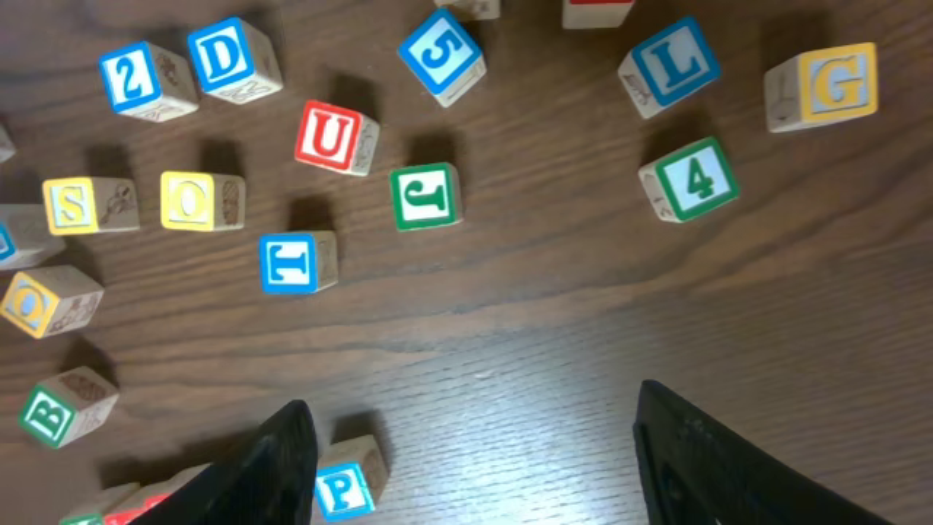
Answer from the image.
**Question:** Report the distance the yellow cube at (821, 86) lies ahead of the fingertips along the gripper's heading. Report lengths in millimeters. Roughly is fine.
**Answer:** About 145 mm along the axis.

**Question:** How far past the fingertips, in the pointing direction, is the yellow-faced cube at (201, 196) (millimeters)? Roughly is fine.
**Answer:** 163 mm or so.

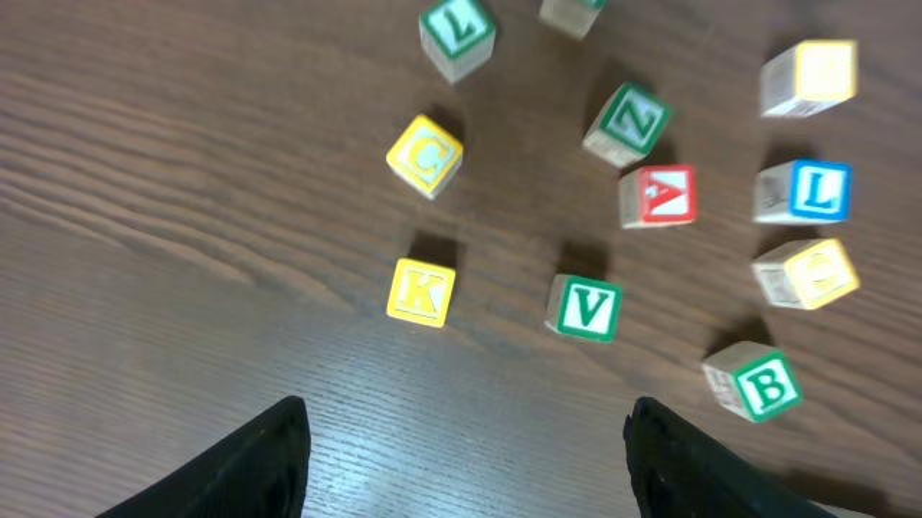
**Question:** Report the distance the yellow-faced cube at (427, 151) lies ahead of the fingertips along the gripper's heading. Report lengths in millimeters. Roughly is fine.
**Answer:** About 169 mm along the axis.

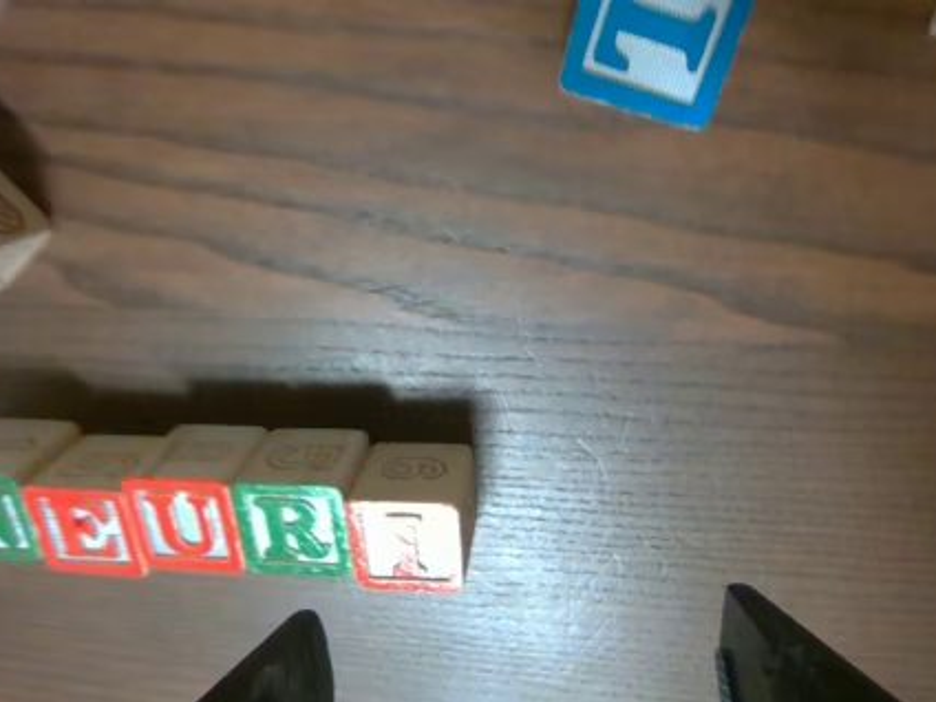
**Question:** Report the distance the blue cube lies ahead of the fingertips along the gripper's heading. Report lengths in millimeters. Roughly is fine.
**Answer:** About 76 mm along the axis.

